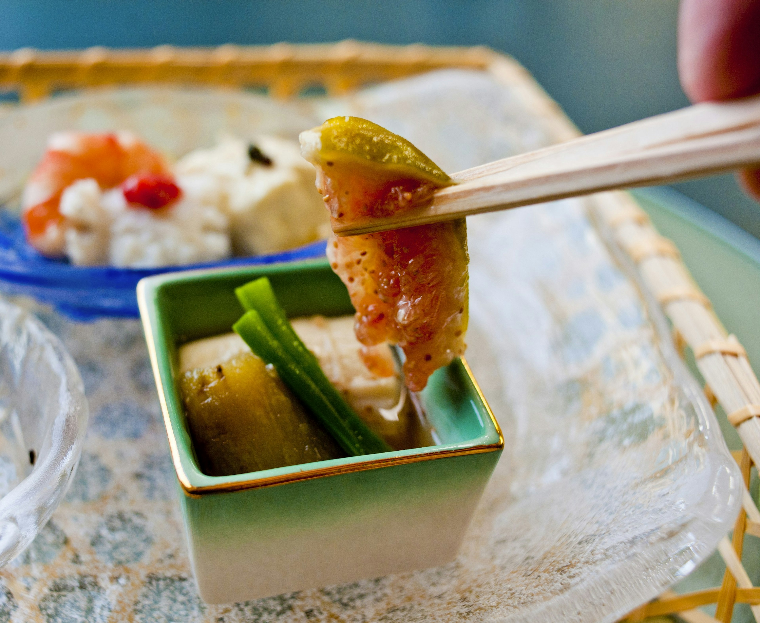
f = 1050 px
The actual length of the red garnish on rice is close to 13 mm.
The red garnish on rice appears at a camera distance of 231 mm.
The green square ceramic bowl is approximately 57 mm in width.
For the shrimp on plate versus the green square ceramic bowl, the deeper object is the shrimp on plate.
